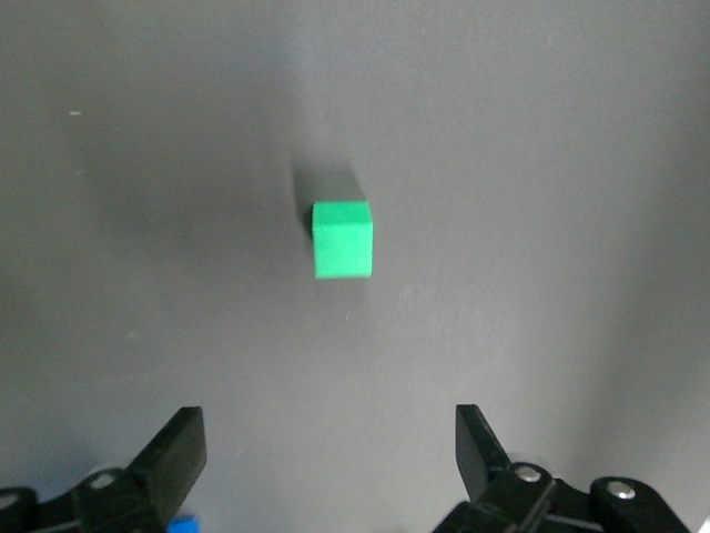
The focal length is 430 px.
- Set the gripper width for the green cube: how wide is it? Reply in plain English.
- About 36 millimeters across.
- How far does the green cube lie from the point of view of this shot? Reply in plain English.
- Somewhere near 260 millimeters.
